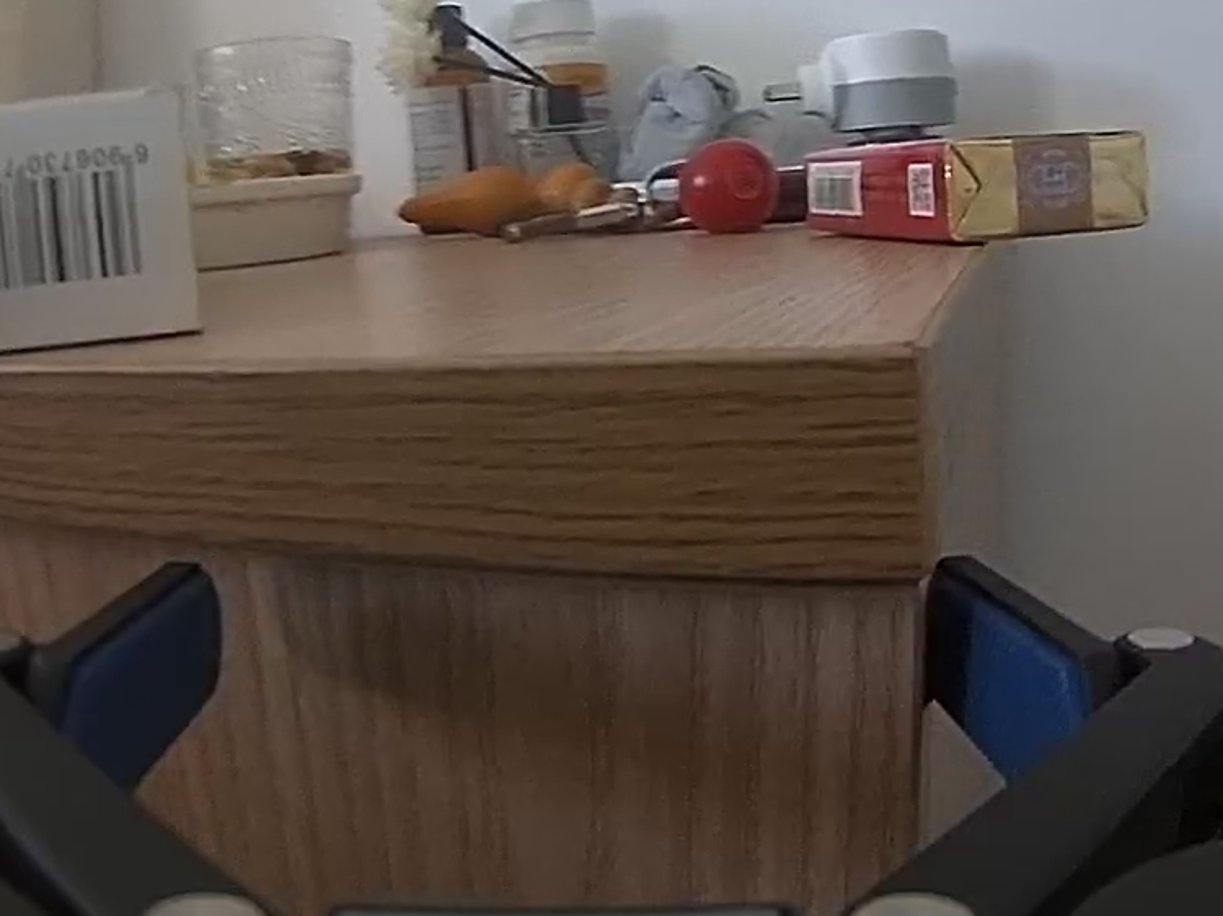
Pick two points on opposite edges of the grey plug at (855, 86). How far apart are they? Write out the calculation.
Actual size ≈ 8.6 cm
Edge pixels: (767, 94), (957, 79)
Size in pixels = √((957 − 767)² + (94 − 79)²) = 191 px
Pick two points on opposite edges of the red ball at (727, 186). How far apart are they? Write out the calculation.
Actual size ≈ 3.0 cm
Edge pixels: (679, 186), (778, 186)
Size in pixels = 778 − 679 = 99 px
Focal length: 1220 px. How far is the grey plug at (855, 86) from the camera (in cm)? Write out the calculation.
Distance = focal length × actual size / size in pixels = 1220 × 8.6 / 191 = 54.9 cm
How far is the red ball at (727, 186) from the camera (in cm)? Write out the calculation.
Distance = focal length × actual size / size in pixels = 1220 × 3.0 / 99 = 37.0 cm
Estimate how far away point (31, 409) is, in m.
0.165
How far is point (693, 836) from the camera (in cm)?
14.1
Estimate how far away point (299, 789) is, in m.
0.165
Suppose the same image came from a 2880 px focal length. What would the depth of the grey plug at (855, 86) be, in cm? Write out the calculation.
Distance = focal length × actual size / size in pixels = 2880 × 8.6 / 191 = 129.7 cm
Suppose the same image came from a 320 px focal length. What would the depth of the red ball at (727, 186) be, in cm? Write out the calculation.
Distance = focal length × actual size / size in pixels = 320 × 3.0 / 99 = 9.7 cm
